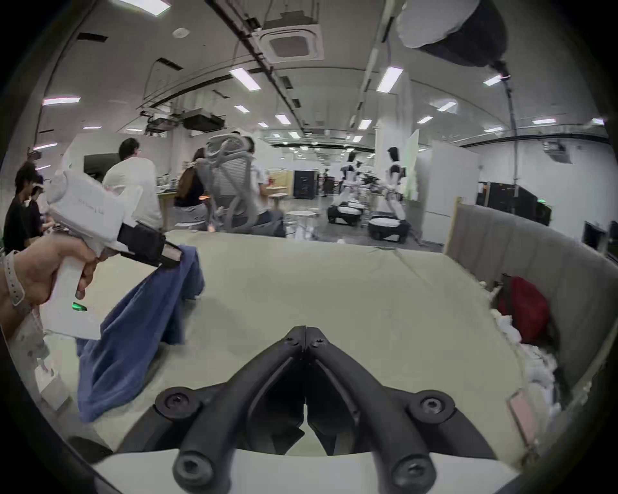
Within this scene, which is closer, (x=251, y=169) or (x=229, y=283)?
(x=229, y=283)

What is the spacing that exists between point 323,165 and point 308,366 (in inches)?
307.41

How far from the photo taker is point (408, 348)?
13.85 inches

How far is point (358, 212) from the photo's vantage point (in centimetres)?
363.6

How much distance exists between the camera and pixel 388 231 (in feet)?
8.880

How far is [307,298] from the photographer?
54.3 cm

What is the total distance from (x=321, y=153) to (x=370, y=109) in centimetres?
274.4

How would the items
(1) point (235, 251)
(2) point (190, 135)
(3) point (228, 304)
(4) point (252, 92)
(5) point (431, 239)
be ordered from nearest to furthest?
(3) point (228, 304)
(1) point (235, 251)
(5) point (431, 239)
(4) point (252, 92)
(2) point (190, 135)

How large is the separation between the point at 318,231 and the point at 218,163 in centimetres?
230.2

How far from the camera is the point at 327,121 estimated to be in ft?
22.090

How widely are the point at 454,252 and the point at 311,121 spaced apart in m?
8.153

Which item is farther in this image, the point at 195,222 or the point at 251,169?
the point at 195,222

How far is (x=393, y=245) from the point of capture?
8.550 ft

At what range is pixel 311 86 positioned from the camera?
16.580ft

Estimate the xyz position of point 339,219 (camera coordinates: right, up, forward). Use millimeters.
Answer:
(629, 577, 3777)

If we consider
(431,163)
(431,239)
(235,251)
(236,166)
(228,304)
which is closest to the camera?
(228,304)

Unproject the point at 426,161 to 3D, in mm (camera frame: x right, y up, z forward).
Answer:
(2021, 1465, 2503)

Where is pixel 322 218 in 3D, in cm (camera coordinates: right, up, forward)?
(30.2, 67.8, 421.8)

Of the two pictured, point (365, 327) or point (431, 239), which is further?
point (431, 239)

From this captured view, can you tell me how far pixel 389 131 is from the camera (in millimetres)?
4636

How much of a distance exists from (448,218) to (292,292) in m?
3.125

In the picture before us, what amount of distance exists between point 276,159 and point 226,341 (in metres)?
7.764

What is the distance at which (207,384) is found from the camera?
24.3 centimetres
